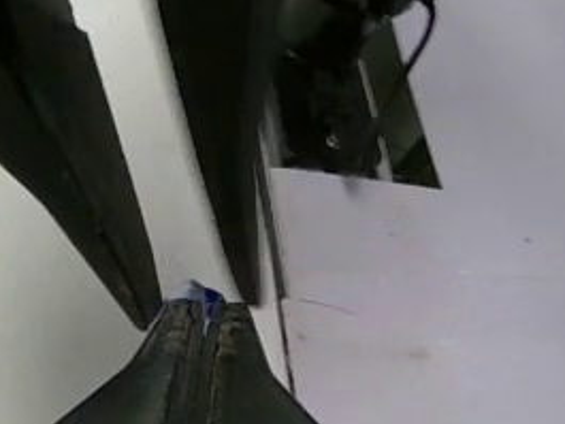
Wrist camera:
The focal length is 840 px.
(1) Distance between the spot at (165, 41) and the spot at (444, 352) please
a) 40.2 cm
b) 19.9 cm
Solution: a) 40.2 cm
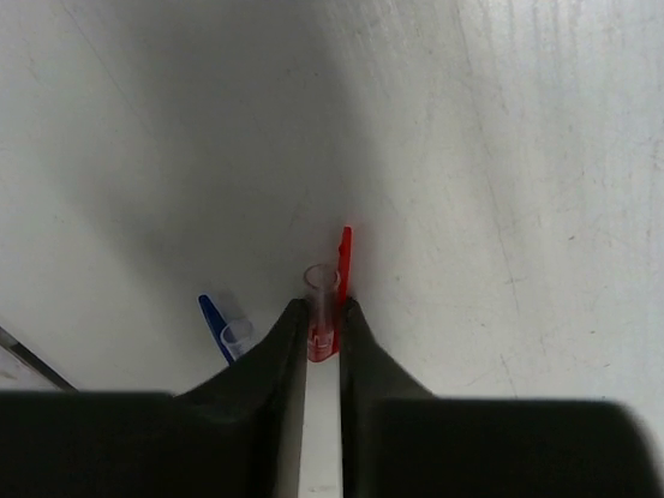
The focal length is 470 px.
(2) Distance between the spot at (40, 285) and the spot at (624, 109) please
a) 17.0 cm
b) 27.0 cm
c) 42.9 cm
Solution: a) 17.0 cm
